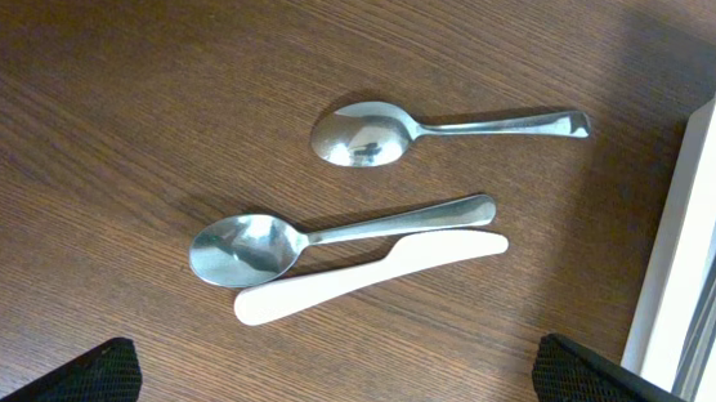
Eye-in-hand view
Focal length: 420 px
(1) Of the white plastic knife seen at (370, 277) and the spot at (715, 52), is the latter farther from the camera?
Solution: Yes
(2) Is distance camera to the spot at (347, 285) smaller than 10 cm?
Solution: No
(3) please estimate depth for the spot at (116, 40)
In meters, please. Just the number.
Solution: 0.259
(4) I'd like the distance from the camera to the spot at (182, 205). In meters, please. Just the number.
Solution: 0.249
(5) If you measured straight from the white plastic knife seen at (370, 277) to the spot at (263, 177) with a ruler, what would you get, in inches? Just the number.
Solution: 3.6
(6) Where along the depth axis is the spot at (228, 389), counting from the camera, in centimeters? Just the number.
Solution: 23.6
